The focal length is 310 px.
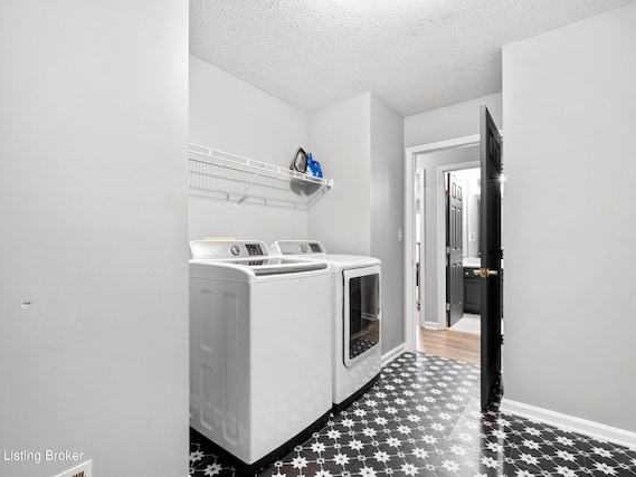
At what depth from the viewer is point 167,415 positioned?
1.22 meters

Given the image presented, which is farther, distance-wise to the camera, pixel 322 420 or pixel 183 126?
pixel 322 420

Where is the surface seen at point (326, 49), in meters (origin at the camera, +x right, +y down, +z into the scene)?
(0.06, -1.31, 2.11)

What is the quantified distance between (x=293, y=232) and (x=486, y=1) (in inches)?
84.6

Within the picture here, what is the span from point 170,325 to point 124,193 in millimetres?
542

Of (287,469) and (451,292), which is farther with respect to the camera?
(451,292)

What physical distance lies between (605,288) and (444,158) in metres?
2.61

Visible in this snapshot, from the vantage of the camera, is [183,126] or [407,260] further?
[407,260]

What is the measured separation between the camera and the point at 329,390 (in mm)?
1933

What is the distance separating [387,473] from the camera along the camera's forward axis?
1.50 metres

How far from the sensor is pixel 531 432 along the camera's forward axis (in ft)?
6.01

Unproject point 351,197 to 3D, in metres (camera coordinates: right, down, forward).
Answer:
(0.31, -0.38, 2.82)

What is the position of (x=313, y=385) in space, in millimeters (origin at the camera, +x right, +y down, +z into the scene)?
(-27, 869, 1799)

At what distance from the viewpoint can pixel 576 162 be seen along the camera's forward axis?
1851 millimetres

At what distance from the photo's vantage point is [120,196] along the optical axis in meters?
1.09

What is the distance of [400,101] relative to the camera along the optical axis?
9.52 ft

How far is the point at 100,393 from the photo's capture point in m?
1.04

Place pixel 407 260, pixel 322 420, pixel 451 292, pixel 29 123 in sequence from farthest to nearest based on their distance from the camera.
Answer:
pixel 451 292, pixel 407 260, pixel 322 420, pixel 29 123

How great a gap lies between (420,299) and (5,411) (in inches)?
159

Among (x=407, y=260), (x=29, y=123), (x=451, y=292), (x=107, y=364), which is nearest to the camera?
(x=29, y=123)

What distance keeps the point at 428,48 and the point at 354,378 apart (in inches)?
92.5

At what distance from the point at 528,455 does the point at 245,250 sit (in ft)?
6.69

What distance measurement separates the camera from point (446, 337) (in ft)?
11.9
